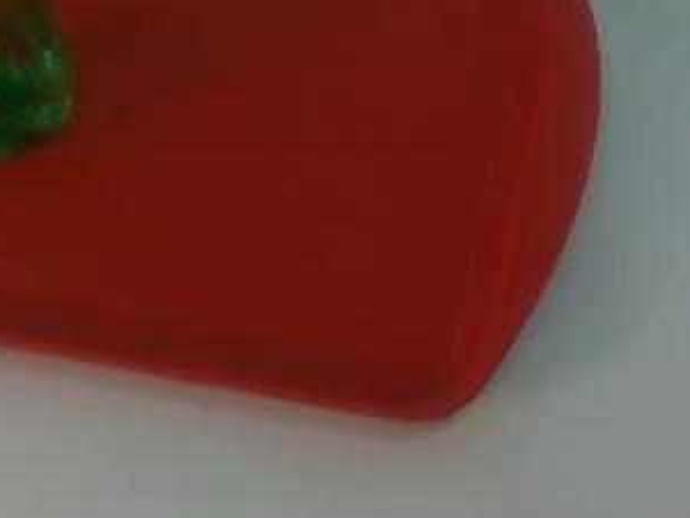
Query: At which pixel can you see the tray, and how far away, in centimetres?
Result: [306, 170], 53 centimeters
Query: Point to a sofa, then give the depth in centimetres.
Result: No sofa in this image
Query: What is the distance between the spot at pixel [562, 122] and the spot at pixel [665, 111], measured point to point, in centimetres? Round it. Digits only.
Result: 5
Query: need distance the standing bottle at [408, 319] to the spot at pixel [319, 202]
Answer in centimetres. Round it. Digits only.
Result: Not in frame
